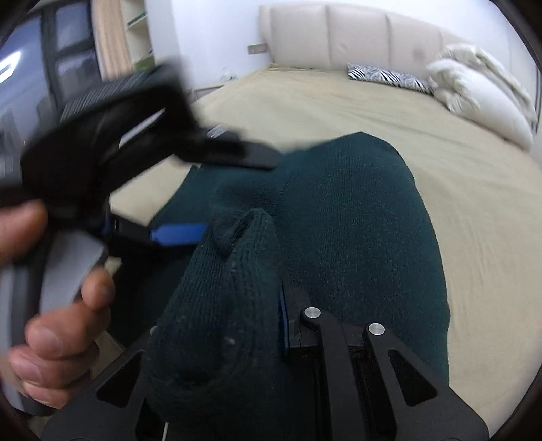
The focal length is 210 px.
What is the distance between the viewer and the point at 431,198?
0.902 ft

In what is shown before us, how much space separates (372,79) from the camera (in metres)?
1.06

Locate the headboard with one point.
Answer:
[356,34]

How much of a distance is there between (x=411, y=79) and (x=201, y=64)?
1.78 meters

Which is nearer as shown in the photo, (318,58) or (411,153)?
(411,153)

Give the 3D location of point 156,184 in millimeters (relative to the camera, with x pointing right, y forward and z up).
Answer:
(-208, 345, 69)

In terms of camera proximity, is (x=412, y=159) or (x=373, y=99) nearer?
(x=412, y=159)

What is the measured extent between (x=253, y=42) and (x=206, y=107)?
134.4 centimetres

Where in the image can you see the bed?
(474, 190)

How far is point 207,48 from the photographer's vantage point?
55.81 inches

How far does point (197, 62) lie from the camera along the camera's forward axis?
143.0 cm

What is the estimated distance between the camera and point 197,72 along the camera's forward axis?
4.908 feet

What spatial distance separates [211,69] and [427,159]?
2043 mm

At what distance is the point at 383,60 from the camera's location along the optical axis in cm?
106.4

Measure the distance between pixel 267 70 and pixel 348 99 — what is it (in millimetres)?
1205

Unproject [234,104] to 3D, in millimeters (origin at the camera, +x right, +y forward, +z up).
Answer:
(-129, 683, 430)

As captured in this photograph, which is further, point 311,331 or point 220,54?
point 220,54

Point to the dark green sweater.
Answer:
[356,231]

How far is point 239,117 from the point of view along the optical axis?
0.56 meters

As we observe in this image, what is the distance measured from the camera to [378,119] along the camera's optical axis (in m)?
0.54
